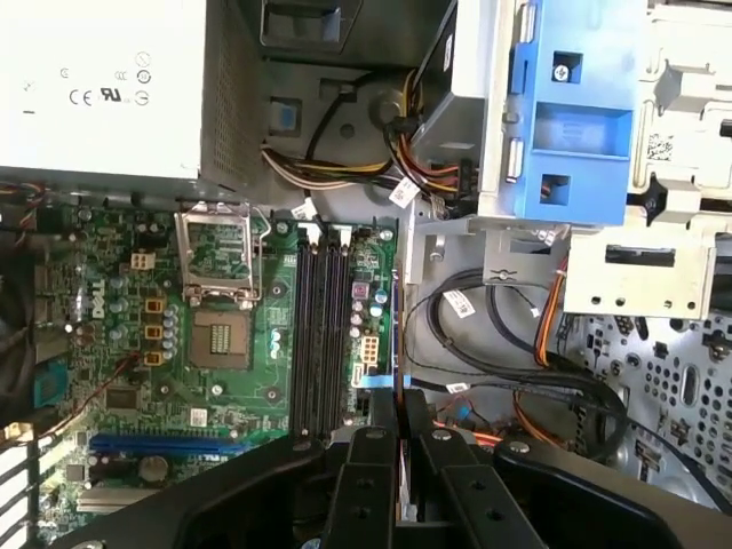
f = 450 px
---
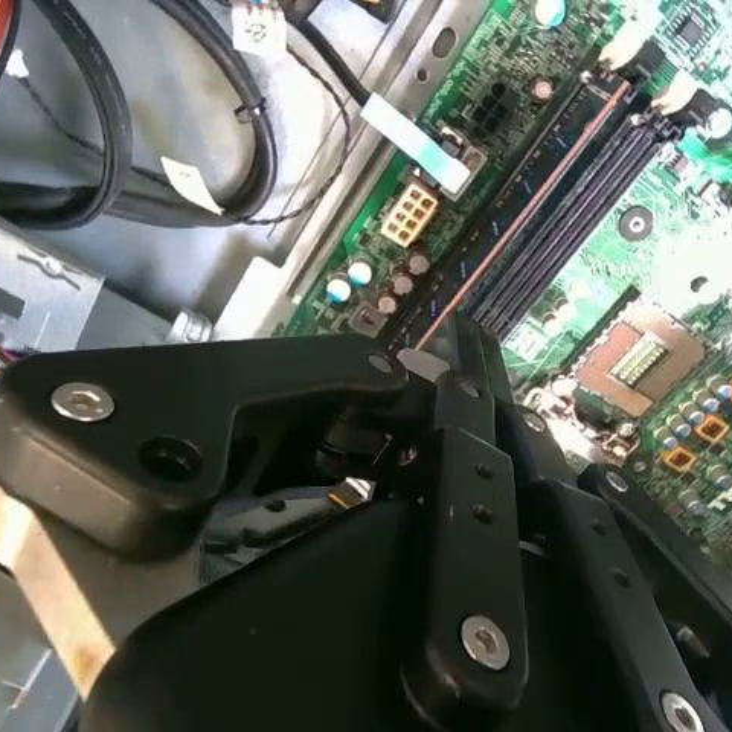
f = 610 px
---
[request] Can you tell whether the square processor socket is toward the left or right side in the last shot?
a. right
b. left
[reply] a
